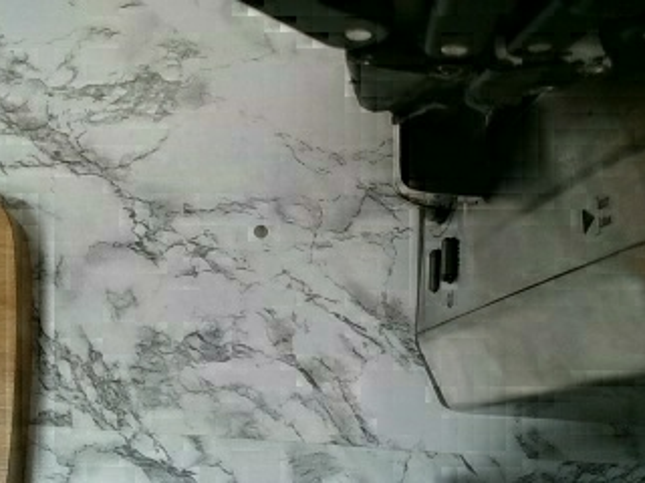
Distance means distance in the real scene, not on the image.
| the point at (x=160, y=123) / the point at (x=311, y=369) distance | 12.8 cm |
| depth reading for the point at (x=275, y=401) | 25.5 cm |
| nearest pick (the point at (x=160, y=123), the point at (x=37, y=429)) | the point at (x=37, y=429) |
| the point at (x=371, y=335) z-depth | 26.8 cm |
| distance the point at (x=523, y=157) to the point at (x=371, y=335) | 12.1 cm |
